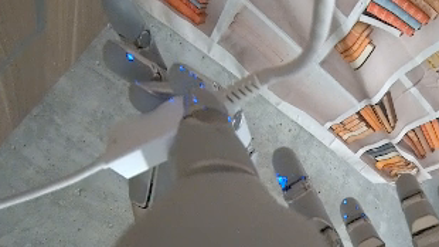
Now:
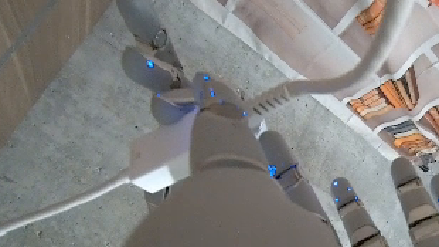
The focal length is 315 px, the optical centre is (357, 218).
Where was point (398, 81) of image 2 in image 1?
[377, 105]
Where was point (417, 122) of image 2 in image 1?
[396, 145]
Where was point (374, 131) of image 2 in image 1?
[356, 154]
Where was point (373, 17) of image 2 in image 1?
[349, 46]
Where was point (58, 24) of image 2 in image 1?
[44, 51]
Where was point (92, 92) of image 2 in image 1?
[76, 117]
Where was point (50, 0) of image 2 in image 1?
[37, 27]
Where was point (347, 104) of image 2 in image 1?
[330, 128]
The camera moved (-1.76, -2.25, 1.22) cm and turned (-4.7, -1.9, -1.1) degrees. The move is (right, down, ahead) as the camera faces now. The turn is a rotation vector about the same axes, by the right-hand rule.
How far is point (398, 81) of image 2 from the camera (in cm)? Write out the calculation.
Same point in image 1: (377, 105)
Lens distortion: small, but non-square pixels can throw off triangulation
Depth ≈ 76.6 cm
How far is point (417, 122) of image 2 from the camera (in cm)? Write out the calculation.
Same point in image 1: (396, 145)
Lens distortion: small, but non-square pixels can throw off triangulation
Depth ≈ 89.1 cm
